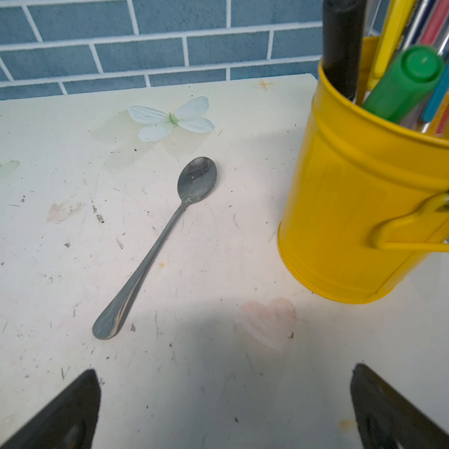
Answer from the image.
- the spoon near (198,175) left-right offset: left 2 centimeters
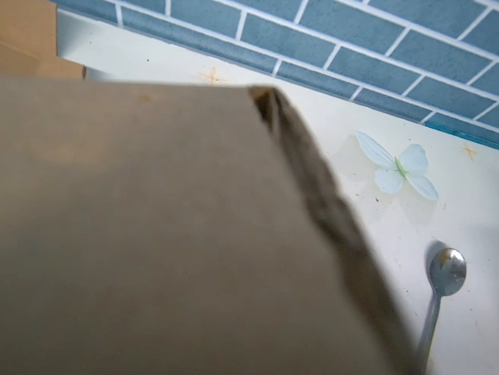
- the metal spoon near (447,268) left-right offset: right 22 centimeters
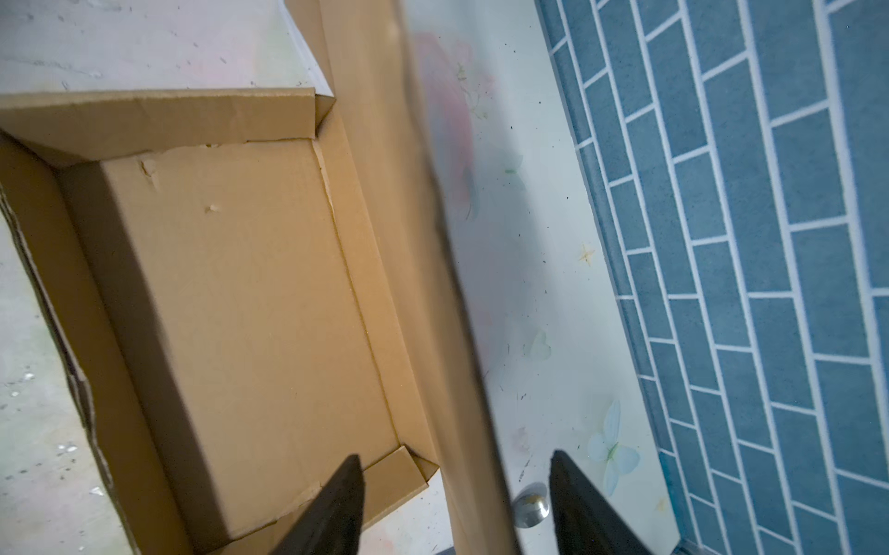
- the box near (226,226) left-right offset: left 17 centimeters
